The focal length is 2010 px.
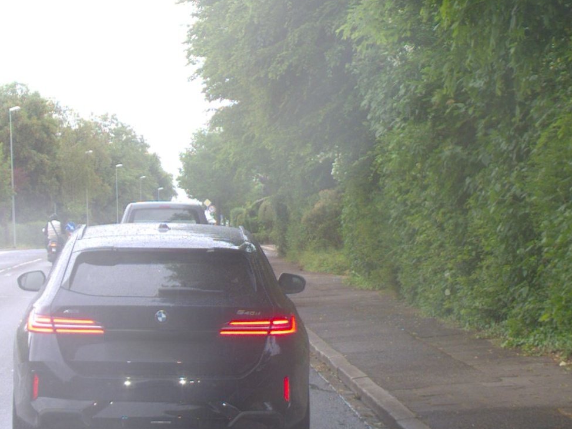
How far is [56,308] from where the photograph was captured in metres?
11.5

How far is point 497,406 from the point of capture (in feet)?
51.3

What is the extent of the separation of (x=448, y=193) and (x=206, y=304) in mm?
14100

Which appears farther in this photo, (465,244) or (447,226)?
(447,226)

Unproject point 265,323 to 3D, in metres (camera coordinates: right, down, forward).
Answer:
(-0.12, 0.63, 11.66)

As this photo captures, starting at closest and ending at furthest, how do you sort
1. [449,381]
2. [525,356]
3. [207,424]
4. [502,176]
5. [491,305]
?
[207,424], [449,381], [525,356], [502,176], [491,305]

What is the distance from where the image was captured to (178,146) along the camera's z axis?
38.4ft

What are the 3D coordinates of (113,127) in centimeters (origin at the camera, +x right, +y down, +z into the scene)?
(-100, -50, 1162)

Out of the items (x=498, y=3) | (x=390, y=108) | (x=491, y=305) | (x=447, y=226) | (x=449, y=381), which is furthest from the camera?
(x=390, y=108)

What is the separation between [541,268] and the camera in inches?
789

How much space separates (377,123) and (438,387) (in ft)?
46.7

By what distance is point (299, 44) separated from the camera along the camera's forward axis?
30.8 meters

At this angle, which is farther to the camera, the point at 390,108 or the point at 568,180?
the point at 390,108

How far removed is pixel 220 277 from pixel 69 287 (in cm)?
88

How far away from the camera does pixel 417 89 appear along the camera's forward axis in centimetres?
2787

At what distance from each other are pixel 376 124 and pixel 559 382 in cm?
1425

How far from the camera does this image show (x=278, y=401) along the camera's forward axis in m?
11.7

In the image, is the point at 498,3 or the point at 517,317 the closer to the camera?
the point at 498,3

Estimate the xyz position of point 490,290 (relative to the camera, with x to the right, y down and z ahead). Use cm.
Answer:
(237, 88, 2351)

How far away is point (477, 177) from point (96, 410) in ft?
41.8

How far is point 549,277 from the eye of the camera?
21251mm

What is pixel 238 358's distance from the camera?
1167cm

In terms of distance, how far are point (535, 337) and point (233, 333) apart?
34.1 ft
